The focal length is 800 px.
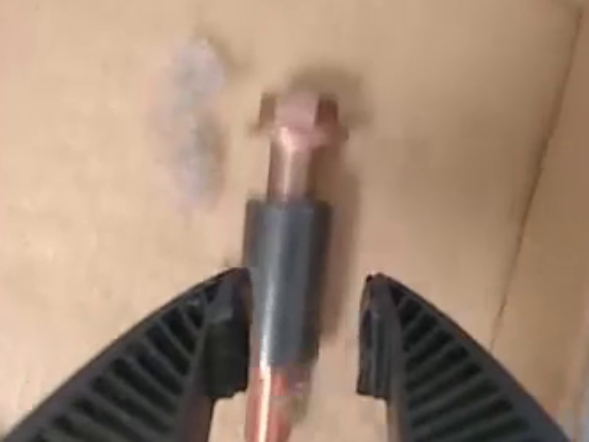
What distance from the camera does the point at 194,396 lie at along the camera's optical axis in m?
0.106

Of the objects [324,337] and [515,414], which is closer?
[515,414]

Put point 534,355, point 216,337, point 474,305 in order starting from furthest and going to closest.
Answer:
point 474,305 > point 534,355 > point 216,337

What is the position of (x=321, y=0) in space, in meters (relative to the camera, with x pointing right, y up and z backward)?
(0.006, 0.048, -0.173)

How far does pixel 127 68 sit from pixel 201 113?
0.019 metres

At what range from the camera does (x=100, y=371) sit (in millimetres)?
104

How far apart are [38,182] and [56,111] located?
1.6cm

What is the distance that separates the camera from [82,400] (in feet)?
0.327

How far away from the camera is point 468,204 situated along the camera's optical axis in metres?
0.176

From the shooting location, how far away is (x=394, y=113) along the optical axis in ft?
0.569

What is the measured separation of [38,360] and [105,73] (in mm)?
66

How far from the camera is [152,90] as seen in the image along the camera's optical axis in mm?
176

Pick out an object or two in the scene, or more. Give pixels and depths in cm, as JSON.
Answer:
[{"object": "dark sleeve", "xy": [285, 257], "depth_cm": 16.9}]

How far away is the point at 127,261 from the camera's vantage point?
18.0 cm

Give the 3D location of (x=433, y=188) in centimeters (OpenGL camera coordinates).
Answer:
(3.1, 0.7, -17.5)

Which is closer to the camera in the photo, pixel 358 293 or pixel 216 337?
pixel 216 337

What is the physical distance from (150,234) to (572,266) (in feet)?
0.291

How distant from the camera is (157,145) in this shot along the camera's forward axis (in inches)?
6.96
